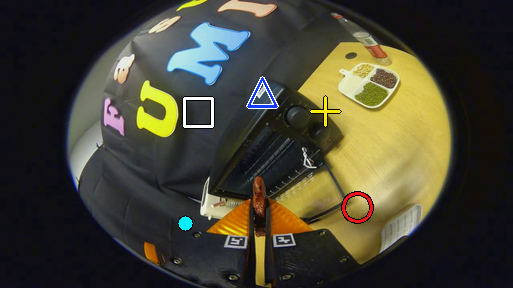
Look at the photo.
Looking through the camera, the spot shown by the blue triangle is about 230 mm away.
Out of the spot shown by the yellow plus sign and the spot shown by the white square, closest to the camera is the spot shown by the yellow plus sign.
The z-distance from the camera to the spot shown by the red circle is 155 mm.
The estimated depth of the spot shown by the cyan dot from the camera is 872 mm.
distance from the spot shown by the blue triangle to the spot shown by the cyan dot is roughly 1340 mm
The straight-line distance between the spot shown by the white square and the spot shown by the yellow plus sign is 539 mm.
